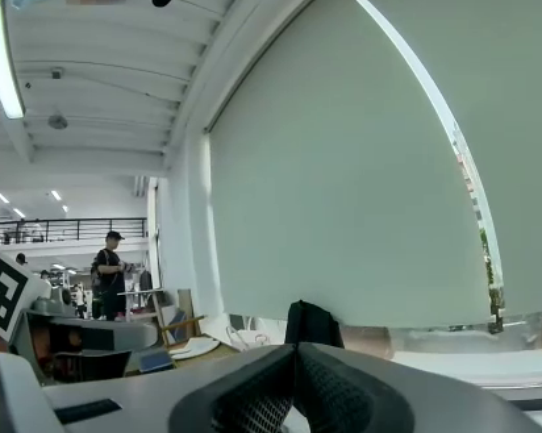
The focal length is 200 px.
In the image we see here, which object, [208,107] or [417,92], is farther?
[208,107]

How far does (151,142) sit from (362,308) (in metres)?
2.95

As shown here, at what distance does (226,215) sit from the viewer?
1533 millimetres

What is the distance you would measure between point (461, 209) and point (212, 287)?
1.70 metres

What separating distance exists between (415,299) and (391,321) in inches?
4.90

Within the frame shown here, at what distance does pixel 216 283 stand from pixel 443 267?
63.15 inches

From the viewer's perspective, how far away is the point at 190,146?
1939 mm

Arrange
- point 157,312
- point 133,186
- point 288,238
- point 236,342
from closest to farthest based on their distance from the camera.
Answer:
point 288,238 → point 236,342 → point 157,312 → point 133,186

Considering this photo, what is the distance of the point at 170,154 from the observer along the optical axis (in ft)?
8.24

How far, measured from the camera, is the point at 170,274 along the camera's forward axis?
8.423 ft

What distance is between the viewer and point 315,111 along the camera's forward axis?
34.62 inches

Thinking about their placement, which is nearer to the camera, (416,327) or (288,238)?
(416,327)

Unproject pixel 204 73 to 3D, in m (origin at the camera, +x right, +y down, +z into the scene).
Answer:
(-0.589, -1.219, 1.534)

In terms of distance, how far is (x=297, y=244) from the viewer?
920 millimetres

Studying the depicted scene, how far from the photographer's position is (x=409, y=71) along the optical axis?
524mm

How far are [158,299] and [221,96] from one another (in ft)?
7.97

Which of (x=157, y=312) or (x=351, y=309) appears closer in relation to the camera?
(x=351, y=309)

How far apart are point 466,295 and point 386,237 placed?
1.025 ft

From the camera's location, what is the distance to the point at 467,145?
385 millimetres

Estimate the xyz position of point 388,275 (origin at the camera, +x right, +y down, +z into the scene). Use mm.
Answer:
(393, 193, 572)

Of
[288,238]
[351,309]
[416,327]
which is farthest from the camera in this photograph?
[288,238]

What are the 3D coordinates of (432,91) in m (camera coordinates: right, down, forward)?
(0.489, -0.424, 0.467)

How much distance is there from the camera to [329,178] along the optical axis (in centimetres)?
79.6
